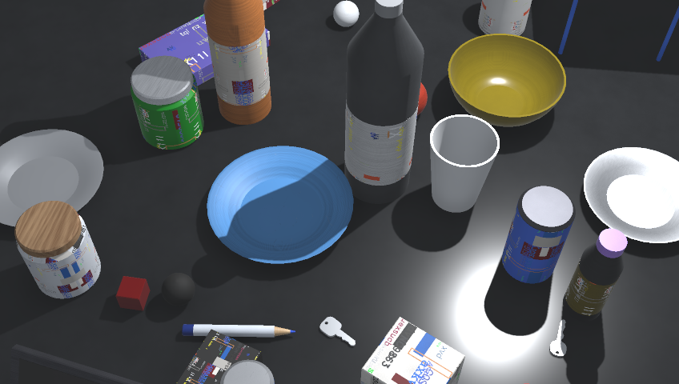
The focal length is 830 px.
what is distance between the plate @ 636,193 and the block @ 133,293
In millimetres, please. -> 665
From the camera, how far is the key @ 335,330? In millimetres, please. -> 991
Could you estimate how far the block @ 133,293 is from the camera? In millimetres, please. -> 991
Between the surface at 347,173 and the key @ 335,330, what's the distance? In millimetres, please. -> 220
